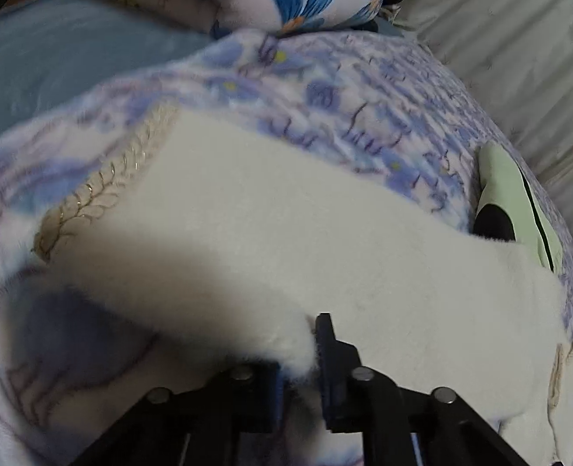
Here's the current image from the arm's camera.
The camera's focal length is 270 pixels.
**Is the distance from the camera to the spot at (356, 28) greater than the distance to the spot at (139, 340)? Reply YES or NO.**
YES.

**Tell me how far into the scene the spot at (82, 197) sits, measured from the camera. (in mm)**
101 mm.

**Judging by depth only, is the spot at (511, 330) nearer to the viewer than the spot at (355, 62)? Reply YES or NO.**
YES.

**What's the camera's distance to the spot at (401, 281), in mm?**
160 mm.

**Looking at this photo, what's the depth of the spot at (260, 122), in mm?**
202 mm.

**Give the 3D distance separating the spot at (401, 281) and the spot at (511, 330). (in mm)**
149 mm.

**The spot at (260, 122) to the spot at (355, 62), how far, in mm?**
280 mm.

